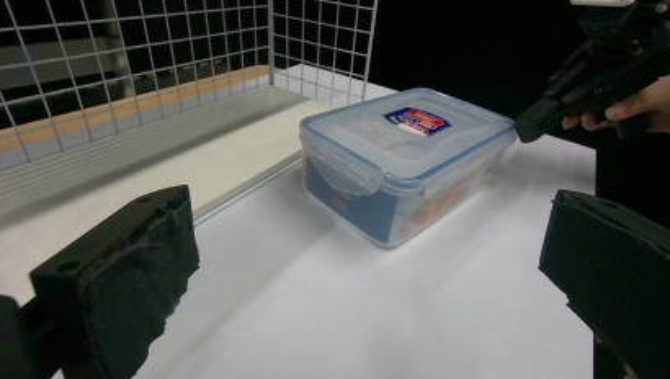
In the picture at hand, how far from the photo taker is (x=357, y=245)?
276 mm

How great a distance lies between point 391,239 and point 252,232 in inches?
4.25

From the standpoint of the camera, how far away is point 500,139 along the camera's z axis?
12.18 inches

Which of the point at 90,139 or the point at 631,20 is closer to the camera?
the point at 631,20

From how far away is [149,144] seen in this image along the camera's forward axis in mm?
346

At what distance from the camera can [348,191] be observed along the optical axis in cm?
28.0

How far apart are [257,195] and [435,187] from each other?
0.156m

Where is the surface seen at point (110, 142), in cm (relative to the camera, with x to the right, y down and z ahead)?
(-21.7, -4.5, 34.1)

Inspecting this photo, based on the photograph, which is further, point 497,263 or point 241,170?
point 241,170

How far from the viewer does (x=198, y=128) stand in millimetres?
384

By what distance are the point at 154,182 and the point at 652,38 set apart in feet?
1.399

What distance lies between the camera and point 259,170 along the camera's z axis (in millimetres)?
329

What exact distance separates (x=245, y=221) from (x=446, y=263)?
0.161 metres

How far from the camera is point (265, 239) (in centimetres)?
27.3

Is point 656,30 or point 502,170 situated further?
point 502,170

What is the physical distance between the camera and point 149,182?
29.5cm

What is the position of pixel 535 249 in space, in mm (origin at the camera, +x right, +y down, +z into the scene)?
(165, 49, 291)

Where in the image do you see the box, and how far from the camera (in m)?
(406, 160), 0.258 m
